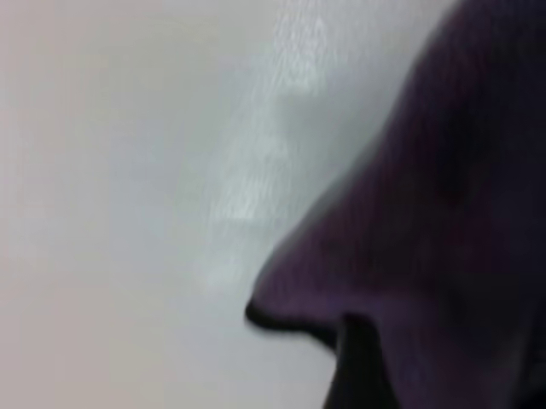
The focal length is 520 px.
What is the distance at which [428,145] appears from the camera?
0.444 ft

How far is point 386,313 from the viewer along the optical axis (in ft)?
0.515

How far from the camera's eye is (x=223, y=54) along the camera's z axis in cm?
13.8

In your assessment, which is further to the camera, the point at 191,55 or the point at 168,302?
the point at 168,302

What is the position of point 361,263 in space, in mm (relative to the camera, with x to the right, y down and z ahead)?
(27, 16, 151)

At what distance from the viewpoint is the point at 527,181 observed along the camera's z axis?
134mm

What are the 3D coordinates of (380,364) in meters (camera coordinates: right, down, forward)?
(0.022, 0.030, 0.101)

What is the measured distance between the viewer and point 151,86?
0.145 m

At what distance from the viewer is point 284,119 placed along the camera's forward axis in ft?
0.477

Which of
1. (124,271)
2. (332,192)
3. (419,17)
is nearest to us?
(419,17)

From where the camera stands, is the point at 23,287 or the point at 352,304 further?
the point at 23,287

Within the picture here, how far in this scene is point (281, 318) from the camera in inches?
6.63

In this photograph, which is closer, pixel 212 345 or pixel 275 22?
pixel 275 22

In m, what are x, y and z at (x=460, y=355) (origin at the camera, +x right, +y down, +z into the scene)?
(0.059, 0.045, 0.160)

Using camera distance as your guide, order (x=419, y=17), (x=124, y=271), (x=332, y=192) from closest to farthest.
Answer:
(x=419, y=17), (x=332, y=192), (x=124, y=271)

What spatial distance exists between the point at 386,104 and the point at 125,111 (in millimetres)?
73

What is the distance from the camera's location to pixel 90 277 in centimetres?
18.4

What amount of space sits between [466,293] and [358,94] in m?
0.065

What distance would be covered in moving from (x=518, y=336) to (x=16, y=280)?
6.64 inches

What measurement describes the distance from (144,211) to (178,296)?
0.117 ft

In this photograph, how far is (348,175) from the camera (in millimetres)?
149

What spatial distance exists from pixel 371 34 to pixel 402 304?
0.078m

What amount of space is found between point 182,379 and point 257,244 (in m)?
0.073
